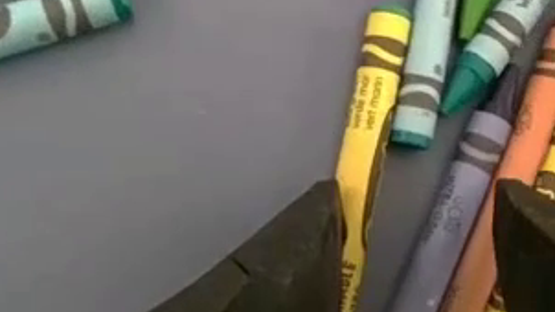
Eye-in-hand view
Q1. Under 21 cm from the camera, the lilac crayon at (438, 245)?
A1. Yes

Q2. depth from camera for the spot at pixel (190, 292)
Give it in centimeters. Roughly is fine.
A2. 7 cm

Q3. Which of the spot at pixel (322, 0) or the spot at pixel (318, 234) is the shorter distance from the camera?
A3. The spot at pixel (318, 234)

